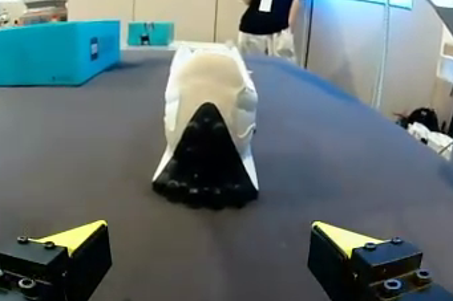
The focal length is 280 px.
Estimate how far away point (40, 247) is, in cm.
7.1
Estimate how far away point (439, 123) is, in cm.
214.6
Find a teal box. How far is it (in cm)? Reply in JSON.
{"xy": [144, 33], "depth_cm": 182.3}
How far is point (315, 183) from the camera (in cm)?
26.8
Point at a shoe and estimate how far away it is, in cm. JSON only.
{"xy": [206, 170], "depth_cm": 21.6}
